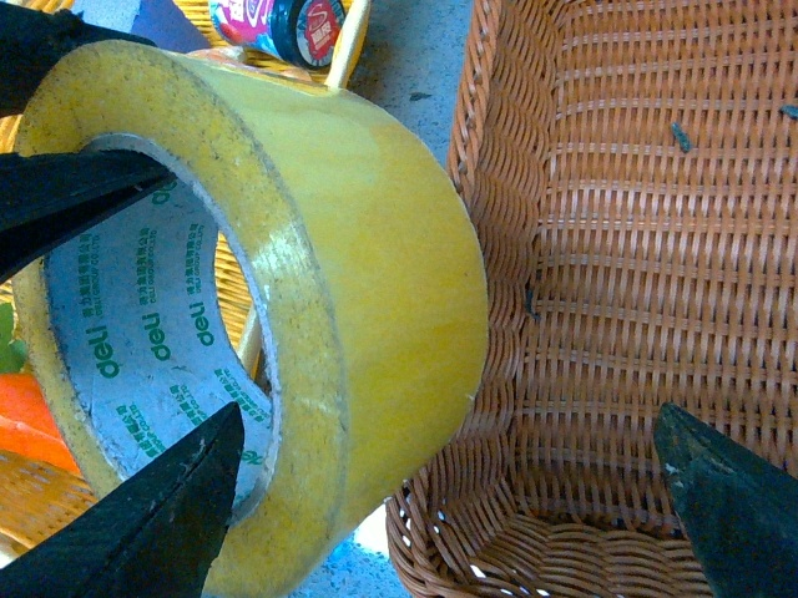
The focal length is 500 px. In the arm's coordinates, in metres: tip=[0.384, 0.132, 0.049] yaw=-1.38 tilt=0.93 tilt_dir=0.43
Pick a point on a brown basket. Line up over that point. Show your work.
Brown basket: at (641, 256)
Where the gripper would land: (438, 416)
Offset right in the picture ~ 0.066 m
Offset up in the picture ~ 0.088 m
Picture right, in the arm's axes = (cos(yaw), sin(yaw)) = (cos(-1.38), sin(-1.38)) = (0.190, -0.982)
Picture up, in the arm's axes = (-sin(yaw), cos(yaw)) = (0.982, 0.190)
Move = offset right * picture right + offset up * picture up = 0.066 * (0.190, -0.982) + 0.088 * (0.982, 0.190) = (0.099, -0.048) m
Target = tip + move = (0.384, 0.132) + (0.099, -0.048) = (0.483, 0.084) m
Distance to move = sqrt(0.099**2 + (-0.048)**2) = 0.110 m
Lined up already (within 0.02 m)? 0.110 >= 0.02, so no
